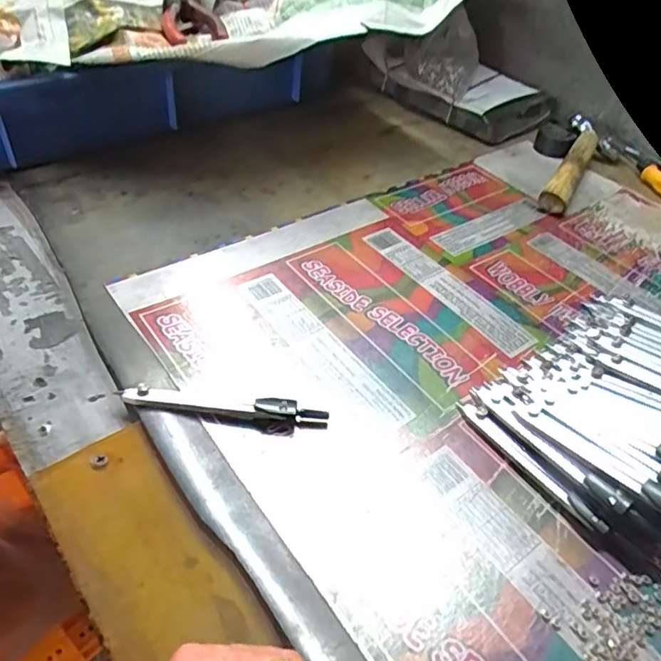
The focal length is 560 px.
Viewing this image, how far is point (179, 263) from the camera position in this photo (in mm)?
408

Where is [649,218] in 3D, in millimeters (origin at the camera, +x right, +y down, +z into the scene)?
(285, -100, 496)

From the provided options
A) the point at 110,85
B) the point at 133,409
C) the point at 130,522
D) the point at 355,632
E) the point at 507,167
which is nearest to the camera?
the point at 355,632

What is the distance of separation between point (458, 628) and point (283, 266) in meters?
0.261

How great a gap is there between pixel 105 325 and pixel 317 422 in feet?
0.498

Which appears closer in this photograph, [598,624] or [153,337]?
[598,624]

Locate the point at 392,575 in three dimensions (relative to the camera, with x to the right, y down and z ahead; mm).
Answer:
(28, 111, 252)

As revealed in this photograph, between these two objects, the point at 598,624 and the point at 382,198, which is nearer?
the point at 598,624

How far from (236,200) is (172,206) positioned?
0.176 feet

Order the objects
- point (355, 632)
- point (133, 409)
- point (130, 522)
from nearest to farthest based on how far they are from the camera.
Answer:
point (355, 632) < point (130, 522) < point (133, 409)

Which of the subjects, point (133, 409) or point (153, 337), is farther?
point (153, 337)

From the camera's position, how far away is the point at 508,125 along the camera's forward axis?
57.2 cm

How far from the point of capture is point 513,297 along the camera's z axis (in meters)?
0.406

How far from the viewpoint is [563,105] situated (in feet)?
2.103

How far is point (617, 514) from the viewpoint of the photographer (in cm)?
26.9

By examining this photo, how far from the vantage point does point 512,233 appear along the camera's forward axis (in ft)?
1.534

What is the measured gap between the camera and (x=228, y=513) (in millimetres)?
262

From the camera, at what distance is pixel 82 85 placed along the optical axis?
1.466 feet

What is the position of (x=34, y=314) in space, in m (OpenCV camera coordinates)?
(-0.192, -0.010, 0.362)

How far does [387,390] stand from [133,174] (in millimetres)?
308

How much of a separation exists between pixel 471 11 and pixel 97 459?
61.5 cm

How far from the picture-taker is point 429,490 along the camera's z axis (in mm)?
288

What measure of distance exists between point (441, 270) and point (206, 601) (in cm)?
28.0
